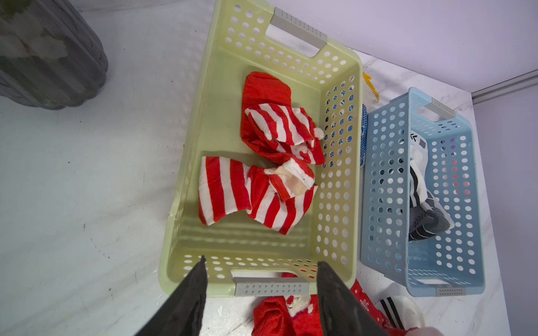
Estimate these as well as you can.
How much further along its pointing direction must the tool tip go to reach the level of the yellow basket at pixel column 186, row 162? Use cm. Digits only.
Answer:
8.8
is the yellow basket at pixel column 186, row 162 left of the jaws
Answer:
Yes
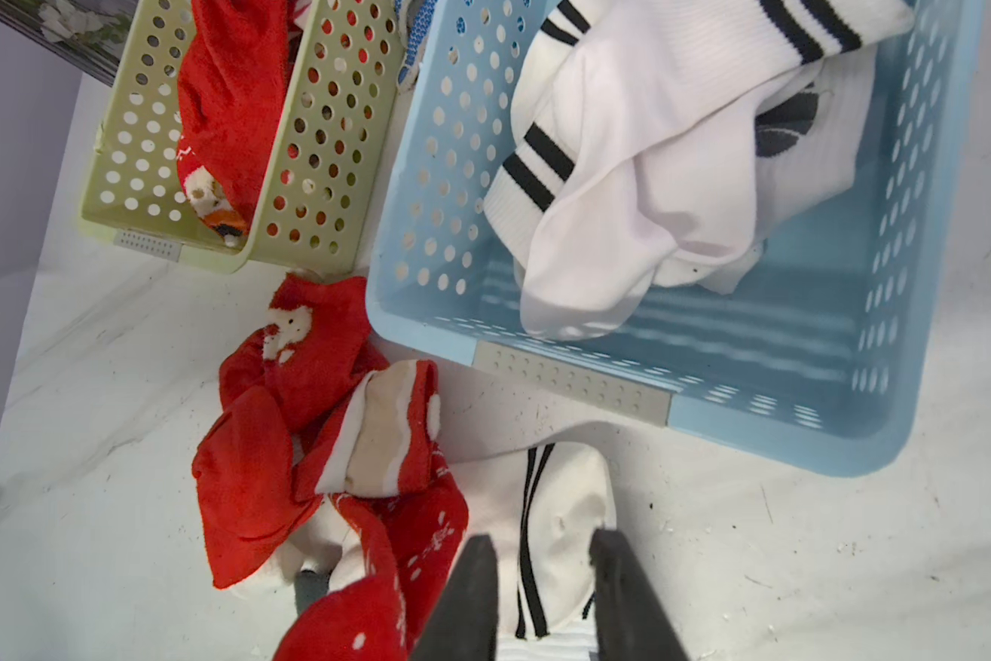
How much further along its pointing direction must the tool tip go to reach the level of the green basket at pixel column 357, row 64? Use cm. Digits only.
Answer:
28.7
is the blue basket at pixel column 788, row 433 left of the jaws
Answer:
No
